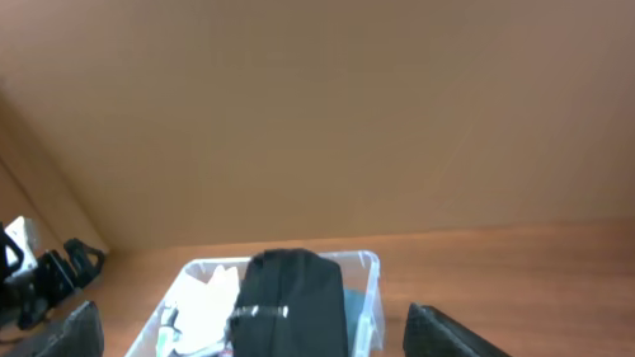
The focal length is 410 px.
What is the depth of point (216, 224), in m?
1.058
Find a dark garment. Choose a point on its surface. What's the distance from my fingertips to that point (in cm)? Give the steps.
Where the fingertips would meet: pixel (262, 322), depth ≈ 9.5 cm
Dark garment: pixel (290, 350), depth ≈ 55.9 cm
Ahead = object depth − fingertip depth = 55.9 − 9.5 = 46.4 cm
Right of the fingertips ≈ 3.7 cm
Down from the fingertips ≈ 20.8 cm
Straight-line distance = √(ahead² + right² + down²) = √(46.4² + 3.7² + 20.8²) = 51.0 cm
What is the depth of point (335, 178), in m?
0.853
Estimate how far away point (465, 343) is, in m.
0.072
